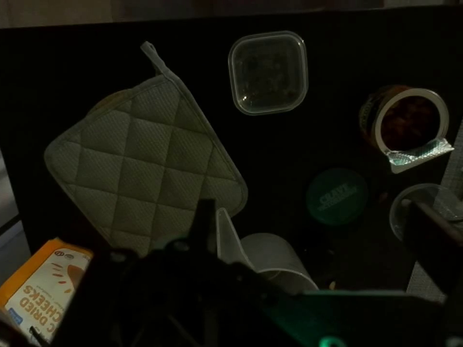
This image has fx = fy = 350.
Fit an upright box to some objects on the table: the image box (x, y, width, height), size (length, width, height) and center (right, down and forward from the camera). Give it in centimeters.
open food can: [359, 85, 95, 89]; [9.2, 8.8, 7.3]; [20.3, -6.3, 42.0] cm
clear square plastic container: [228, 31, 80, 84]; [9.2, 9.1, 1.6]; [4.5, -12.1, 43.0] cm

